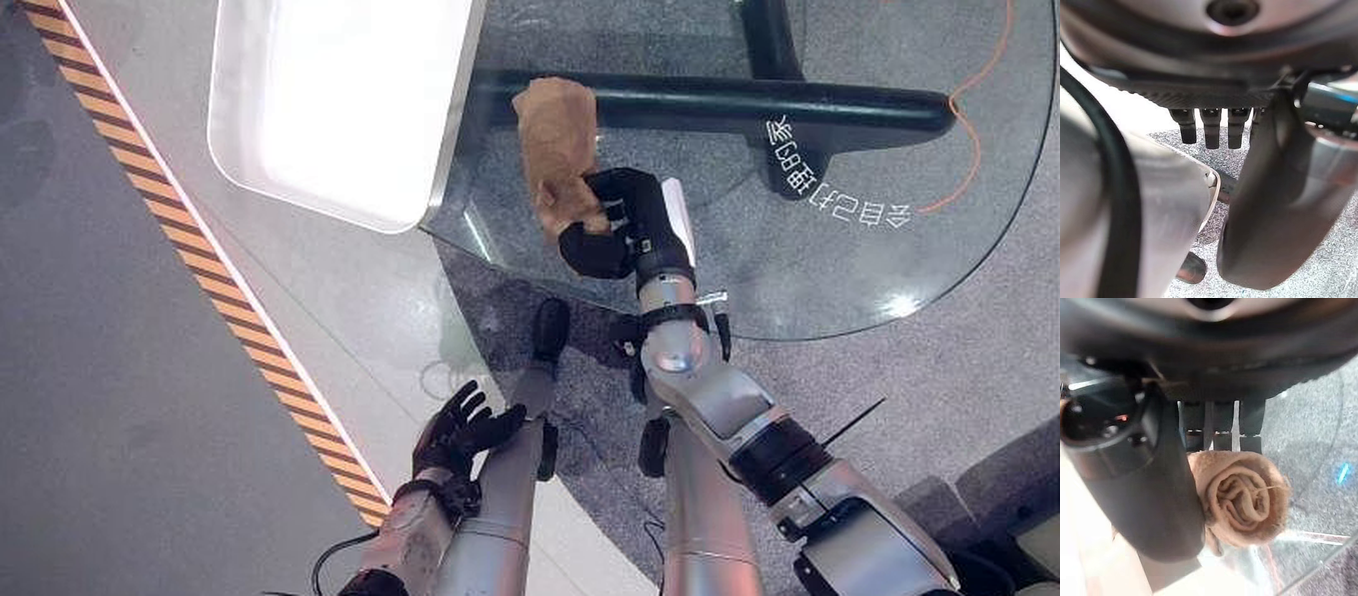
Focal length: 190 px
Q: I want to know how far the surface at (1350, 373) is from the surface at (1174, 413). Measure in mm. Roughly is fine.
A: The distance is about 506 millimeters.
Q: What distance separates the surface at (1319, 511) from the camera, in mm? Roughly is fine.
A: I'd estimate 446 millimeters.
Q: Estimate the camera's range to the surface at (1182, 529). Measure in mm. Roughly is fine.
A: About 80 millimeters.
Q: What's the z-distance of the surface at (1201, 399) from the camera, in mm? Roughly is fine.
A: The camera is 71 millimeters from the surface at (1201, 399).
